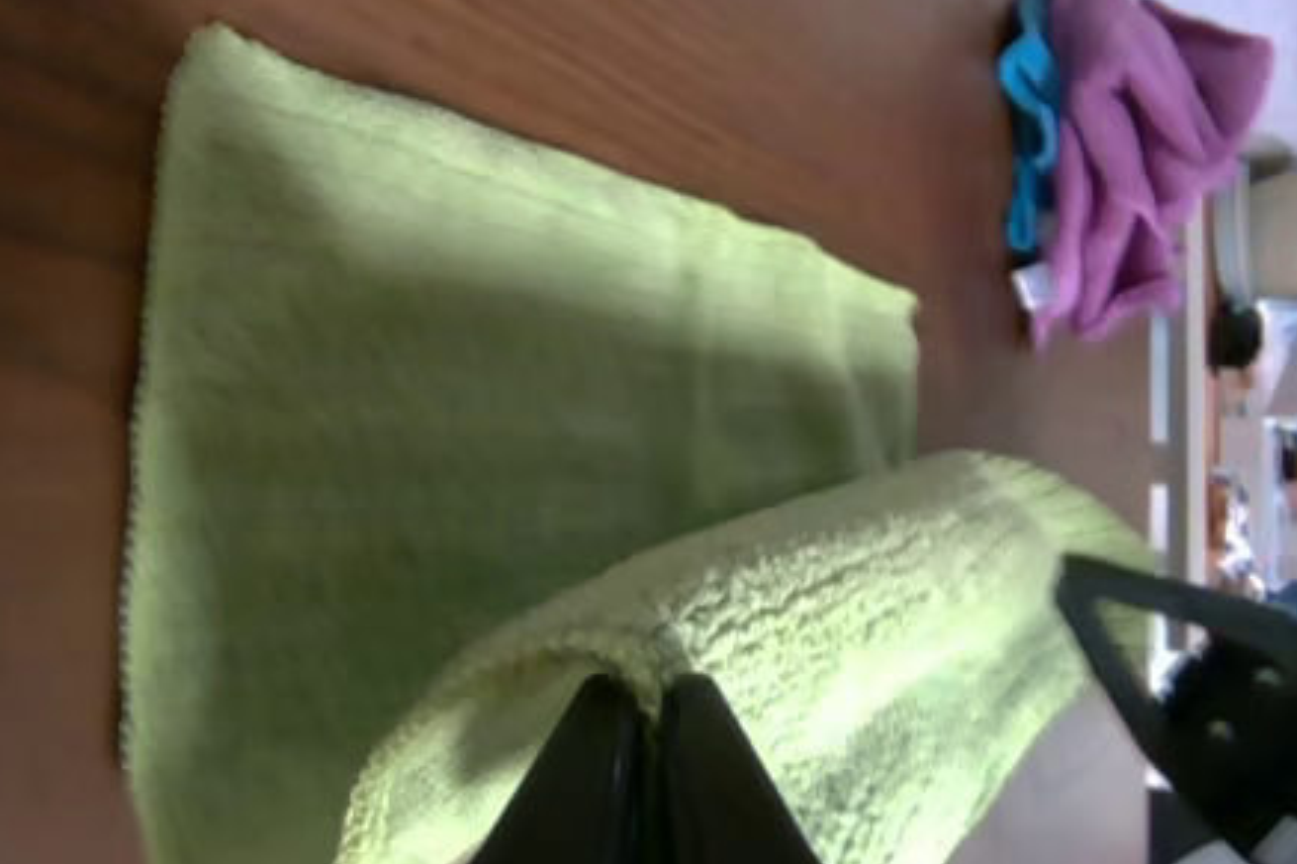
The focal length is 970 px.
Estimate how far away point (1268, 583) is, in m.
1.295
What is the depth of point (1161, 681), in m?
0.314
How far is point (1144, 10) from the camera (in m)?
0.524
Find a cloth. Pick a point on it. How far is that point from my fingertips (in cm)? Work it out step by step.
Where the fingertips would meet: pixel (629, 721), depth ≈ 9.5 cm
Cloth: pixel (1161, 75), depth ≈ 49.7 cm
Ahead = object depth - fingertip depth = 49.7 - 9.5 = 40.2 cm
Right of the fingertips ≈ 27.2 cm
Down from the fingertips ≈ -19.1 cm
Total distance = √(ahead² + right² + down²) = √(40.2² + 27.2² + (-19.1)²) = 52.2 cm
